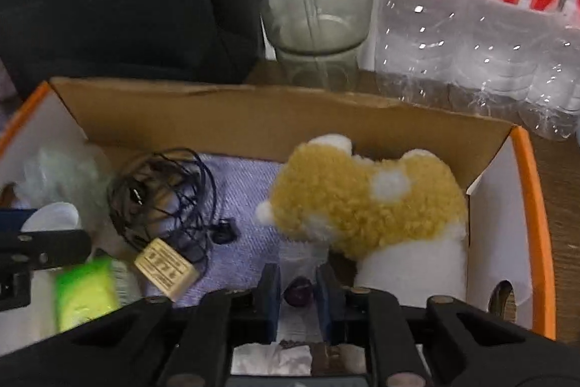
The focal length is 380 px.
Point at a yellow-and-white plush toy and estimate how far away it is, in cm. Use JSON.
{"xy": [396, 218], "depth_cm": 16.5}
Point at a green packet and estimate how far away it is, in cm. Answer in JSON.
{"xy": [91, 291], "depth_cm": 17.1}
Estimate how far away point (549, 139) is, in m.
0.258
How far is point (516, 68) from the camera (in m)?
0.233
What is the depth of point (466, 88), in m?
0.284
